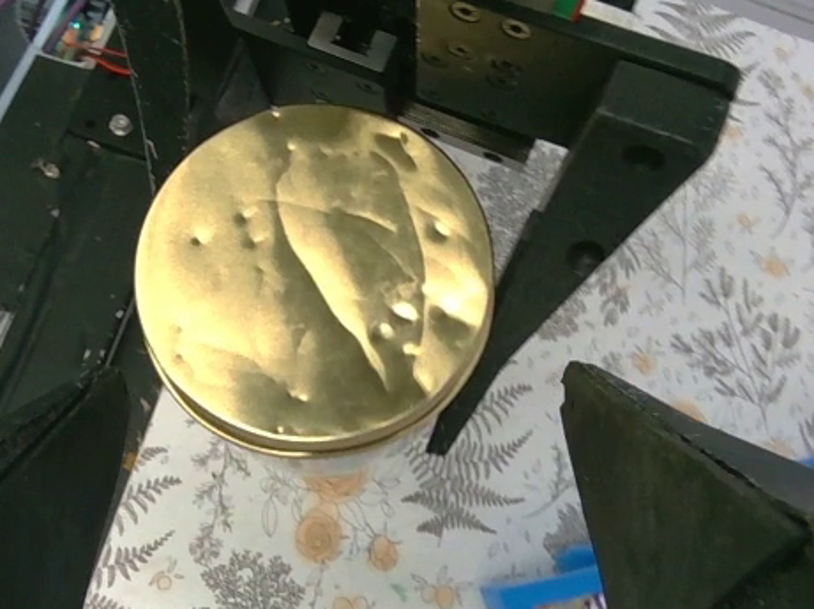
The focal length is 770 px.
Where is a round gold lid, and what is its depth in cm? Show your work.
Location: (315, 262)
Opposite edges: (136, 279), (491, 279)
Apparent span = 491 − 136 = 355 px
Physical span ≈ 8.0 cm
Distance = focal length × physical span / apparent span = 770 × 8.0 / 355 = 17.4 cm
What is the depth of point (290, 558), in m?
0.442
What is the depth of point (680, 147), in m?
0.134
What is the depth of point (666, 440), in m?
0.102
